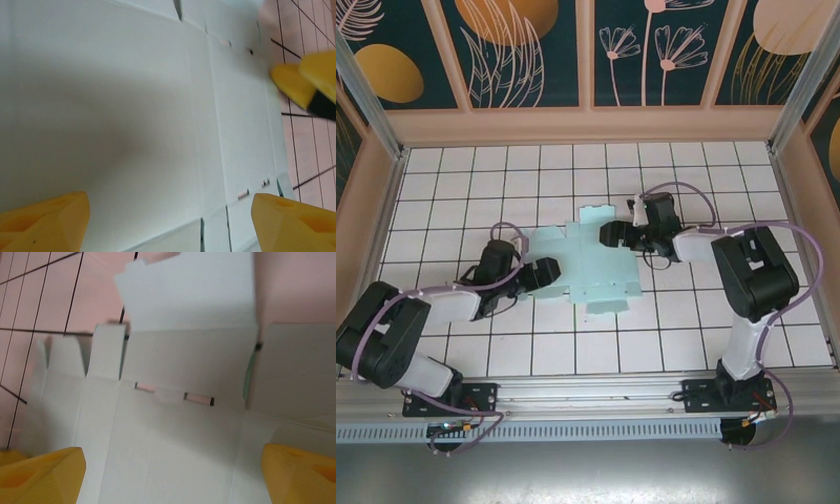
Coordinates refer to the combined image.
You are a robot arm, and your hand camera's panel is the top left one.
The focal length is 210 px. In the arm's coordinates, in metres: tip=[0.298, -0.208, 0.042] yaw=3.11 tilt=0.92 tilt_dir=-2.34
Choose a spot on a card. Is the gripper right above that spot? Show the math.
Card: pixel (131, 105)
Where the gripper would land: (130, 194)
Error right in the image: about -0.002 m
Error up in the image: about 0.053 m
Image right, in the arm's axes = (cos(yaw), sin(yaw)) = (cos(3.11), sin(3.11)) = (-1.000, 0.032)
Image up, in the arm's axes = (-sin(yaw), cos(yaw)) = (-0.032, -1.000)
Move = error right * image right + error up * image up = -0.002 * (-1.000, 0.032) + 0.053 * (-0.032, -1.000) = (0.000, -0.053) m
New position = tip + move = (0.298, -0.208) + (0.000, -0.053) = (0.298, -0.261) m
Length of the move = sqrt(0.000^2 + (-0.053)^2) = 0.053 m
Lined up (within 0.02 m)? 0.053 >= 0.02, so no
